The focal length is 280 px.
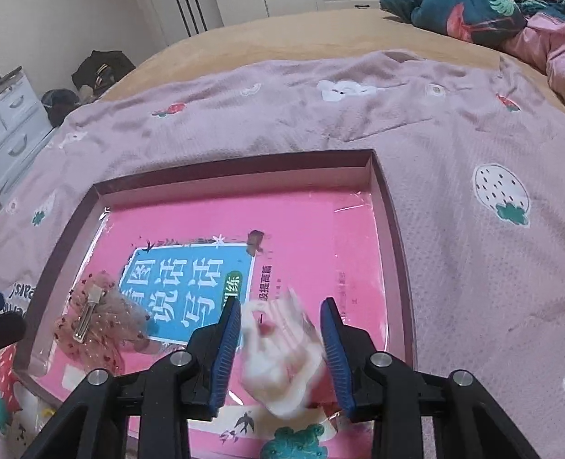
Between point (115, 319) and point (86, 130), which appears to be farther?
point (86, 130)

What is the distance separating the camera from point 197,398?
0.201 feet

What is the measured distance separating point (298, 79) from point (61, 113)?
59.86 inches

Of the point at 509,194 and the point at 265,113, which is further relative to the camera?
the point at 265,113

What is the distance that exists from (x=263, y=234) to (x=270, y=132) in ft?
0.45

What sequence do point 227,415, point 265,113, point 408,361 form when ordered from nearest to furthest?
point 408,361, point 227,415, point 265,113

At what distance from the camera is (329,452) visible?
0.12 meters

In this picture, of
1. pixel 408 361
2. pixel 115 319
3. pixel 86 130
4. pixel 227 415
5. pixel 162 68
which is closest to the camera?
pixel 408 361

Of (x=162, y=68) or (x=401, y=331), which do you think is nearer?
(x=401, y=331)

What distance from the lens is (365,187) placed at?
9.19 inches

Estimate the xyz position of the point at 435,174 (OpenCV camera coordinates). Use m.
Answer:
(0.136, -0.050, 0.220)

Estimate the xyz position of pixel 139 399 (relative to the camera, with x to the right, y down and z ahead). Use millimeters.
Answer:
(-39, 47, 59)

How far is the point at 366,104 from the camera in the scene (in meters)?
0.31

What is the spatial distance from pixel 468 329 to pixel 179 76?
784mm

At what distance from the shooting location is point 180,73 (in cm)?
65.3

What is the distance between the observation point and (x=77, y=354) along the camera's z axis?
0.18 metres

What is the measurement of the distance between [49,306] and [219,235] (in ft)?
0.62

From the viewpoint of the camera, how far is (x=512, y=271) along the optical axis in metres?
0.15

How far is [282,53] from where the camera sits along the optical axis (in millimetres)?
589

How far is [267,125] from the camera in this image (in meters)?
0.31

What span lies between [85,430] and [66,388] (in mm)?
200

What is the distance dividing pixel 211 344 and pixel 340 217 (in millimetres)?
163

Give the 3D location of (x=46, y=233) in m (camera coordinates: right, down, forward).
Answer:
(-0.313, 0.002, 0.275)
